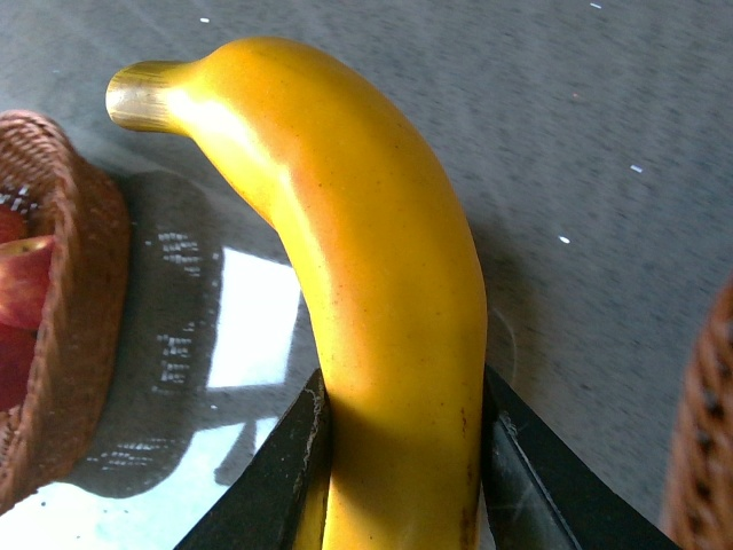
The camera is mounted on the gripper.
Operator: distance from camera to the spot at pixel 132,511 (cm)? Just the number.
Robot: 32.6
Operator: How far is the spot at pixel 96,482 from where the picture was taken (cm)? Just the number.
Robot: 34.4
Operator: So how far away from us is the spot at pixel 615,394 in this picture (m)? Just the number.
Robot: 0.210
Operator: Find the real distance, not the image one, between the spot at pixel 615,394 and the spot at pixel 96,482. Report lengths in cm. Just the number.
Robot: 36.2
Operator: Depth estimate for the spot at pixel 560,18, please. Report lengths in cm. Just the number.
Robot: 24.4
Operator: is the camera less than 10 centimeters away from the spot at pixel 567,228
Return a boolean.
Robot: false
